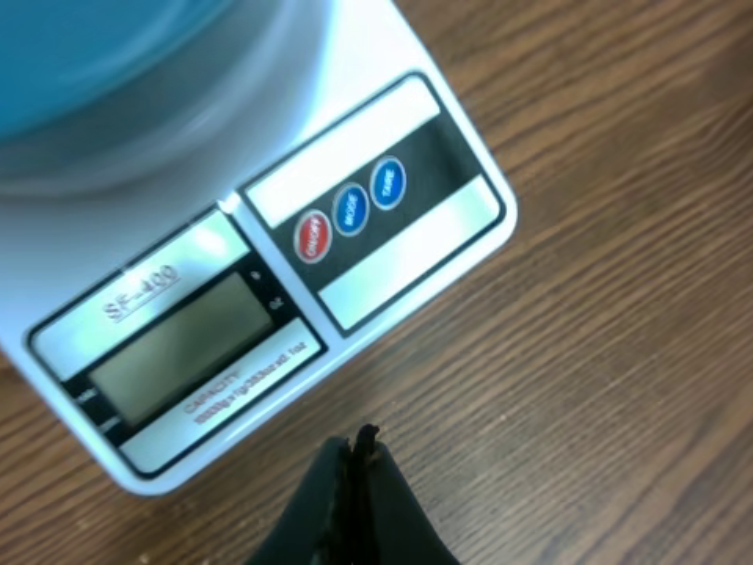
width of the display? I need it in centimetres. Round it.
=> ~2 cm
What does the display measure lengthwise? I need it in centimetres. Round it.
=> ~5 cm
